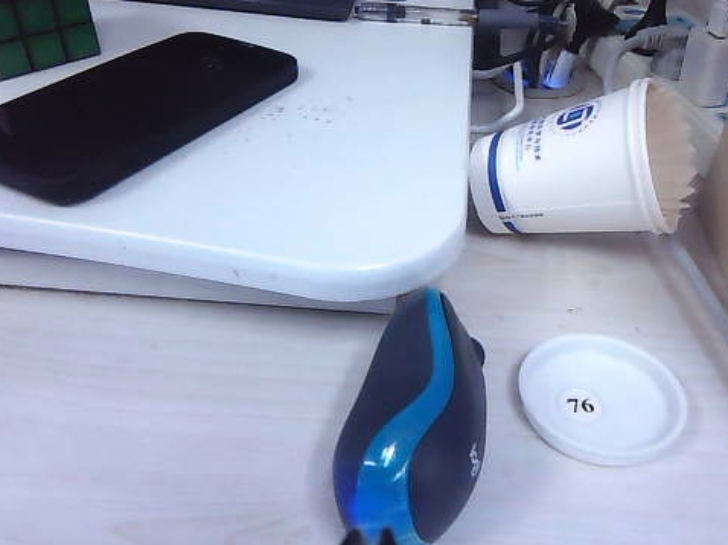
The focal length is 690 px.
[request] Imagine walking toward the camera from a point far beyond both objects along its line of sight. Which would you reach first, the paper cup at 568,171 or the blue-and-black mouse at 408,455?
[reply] The paper cup
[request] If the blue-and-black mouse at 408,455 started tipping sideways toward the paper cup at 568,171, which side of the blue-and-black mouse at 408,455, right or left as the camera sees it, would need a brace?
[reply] Right
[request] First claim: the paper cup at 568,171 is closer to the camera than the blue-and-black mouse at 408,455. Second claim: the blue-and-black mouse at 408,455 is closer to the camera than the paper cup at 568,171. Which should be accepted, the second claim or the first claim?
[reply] The second claim
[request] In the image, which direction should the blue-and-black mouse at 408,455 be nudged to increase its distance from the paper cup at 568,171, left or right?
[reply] Left
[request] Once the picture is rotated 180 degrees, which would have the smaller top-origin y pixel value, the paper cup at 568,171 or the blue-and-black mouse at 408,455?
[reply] The blue-and-black mouse
